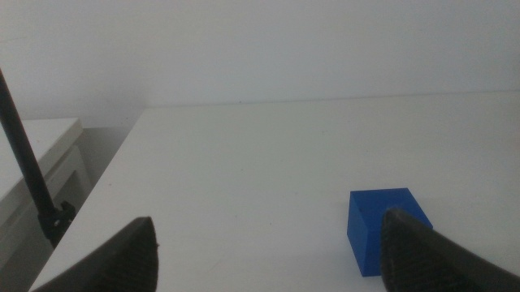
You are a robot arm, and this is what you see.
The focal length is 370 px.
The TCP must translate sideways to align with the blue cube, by eighty-eight millimetres right.
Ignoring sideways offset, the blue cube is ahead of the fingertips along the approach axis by one hundred sixty-six millimetres.
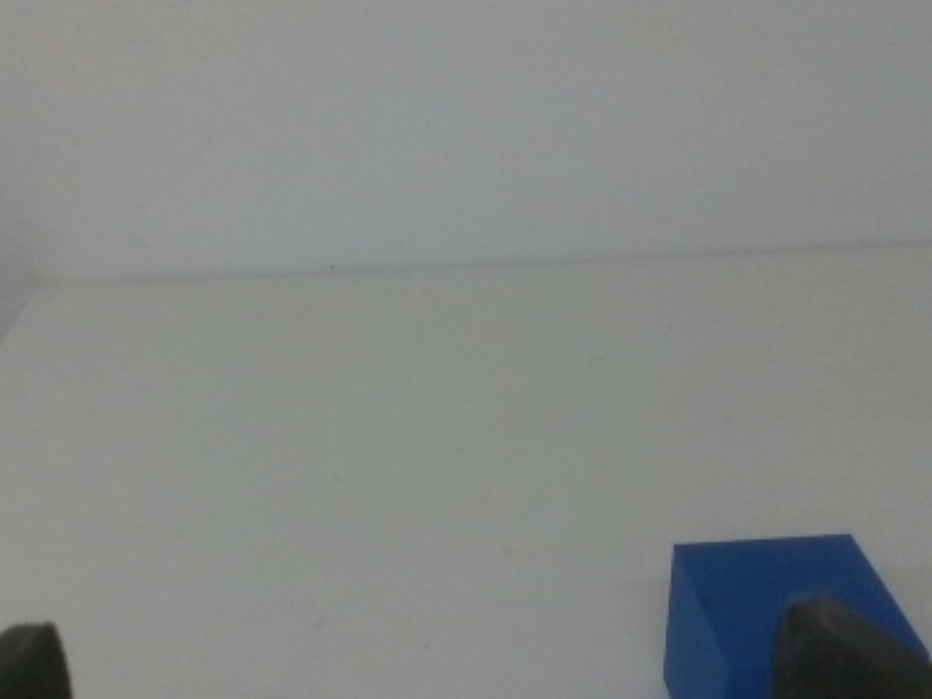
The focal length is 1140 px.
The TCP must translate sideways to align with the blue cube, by eighty-eight millimetres right.
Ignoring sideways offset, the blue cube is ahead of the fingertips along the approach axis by one hundred sixty-six millimetres.
